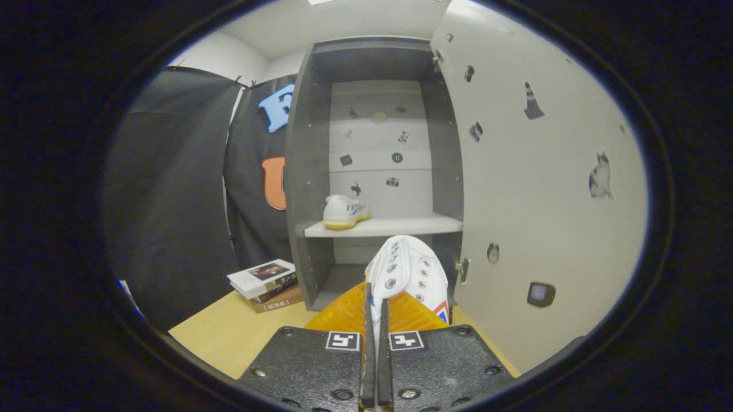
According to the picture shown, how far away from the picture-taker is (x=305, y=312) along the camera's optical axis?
18.64 inches

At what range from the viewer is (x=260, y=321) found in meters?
0.392

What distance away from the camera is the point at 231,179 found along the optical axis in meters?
0.814

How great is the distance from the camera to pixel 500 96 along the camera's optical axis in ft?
0.552

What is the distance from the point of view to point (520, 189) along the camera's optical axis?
0.606 feet

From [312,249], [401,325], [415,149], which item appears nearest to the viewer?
[401,325]

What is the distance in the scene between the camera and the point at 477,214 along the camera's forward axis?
29.5 cm

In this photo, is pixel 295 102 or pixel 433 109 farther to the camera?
pixel 433 109

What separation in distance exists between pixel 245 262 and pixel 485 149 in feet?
3.986

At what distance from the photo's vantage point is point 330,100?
1.857 ft

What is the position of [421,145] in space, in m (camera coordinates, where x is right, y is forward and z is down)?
(0.170, 0.593, -0.271)

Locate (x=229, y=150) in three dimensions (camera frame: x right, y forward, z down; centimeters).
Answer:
(-82.9, 79.6, -42.3)

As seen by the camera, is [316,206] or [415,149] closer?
[316,206]

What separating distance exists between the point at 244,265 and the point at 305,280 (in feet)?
2.743

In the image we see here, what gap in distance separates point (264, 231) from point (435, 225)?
0.842m

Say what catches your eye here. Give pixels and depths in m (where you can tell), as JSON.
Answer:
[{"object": "white shoe", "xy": [409, 269]}, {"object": "yellow sole", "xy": [339, 225], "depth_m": 0.350}, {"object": "grey shoe cabinet", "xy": [306, 171], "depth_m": 0.406}, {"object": "wooden table", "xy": [229, 332]}]

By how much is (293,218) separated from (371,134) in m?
0.435

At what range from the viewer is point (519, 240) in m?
0.189
